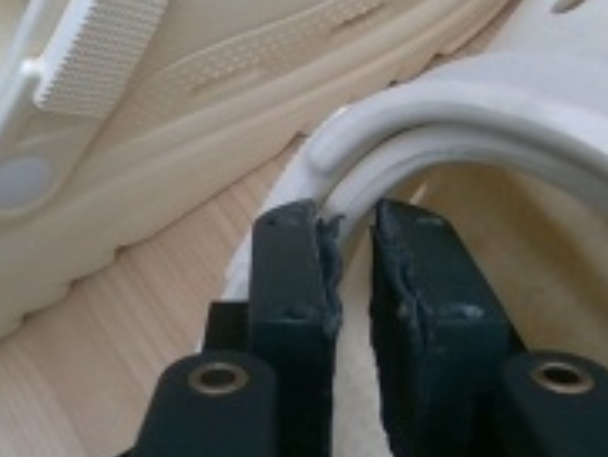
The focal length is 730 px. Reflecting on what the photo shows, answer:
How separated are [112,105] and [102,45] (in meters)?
0.02

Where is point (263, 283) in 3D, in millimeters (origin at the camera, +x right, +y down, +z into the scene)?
(-5, 6, 84)

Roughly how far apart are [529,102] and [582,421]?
3.5 cm

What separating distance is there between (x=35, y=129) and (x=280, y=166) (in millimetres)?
79

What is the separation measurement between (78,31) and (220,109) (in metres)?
0.05

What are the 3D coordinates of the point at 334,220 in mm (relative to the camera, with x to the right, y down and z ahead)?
(4, -1, 107)

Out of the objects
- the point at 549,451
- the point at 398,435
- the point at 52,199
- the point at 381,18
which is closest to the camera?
the point at 549,451

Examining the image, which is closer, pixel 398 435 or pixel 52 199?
pixel 398 435

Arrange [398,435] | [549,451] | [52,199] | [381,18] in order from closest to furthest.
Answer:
[549,451] → [398,435] → [52,199] → [381,18]

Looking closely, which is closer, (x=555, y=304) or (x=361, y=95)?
(x=555, y=304)

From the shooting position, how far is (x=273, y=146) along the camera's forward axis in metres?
0.20

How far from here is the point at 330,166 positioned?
103 mm

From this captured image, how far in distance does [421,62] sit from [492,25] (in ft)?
0.09

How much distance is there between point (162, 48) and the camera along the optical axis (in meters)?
0.15

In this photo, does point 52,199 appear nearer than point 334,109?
Yes

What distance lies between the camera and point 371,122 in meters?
0.09

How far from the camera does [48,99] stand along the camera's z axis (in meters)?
0.14

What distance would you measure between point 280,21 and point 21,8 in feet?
0.29

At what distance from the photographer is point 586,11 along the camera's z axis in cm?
12.3

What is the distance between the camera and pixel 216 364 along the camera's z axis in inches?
2.91

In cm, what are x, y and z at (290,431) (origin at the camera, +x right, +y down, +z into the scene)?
(-0.2, 2.2, 7.9)

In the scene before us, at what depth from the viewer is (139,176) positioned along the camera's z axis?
0.18 metres

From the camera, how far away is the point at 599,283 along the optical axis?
0.17 metres
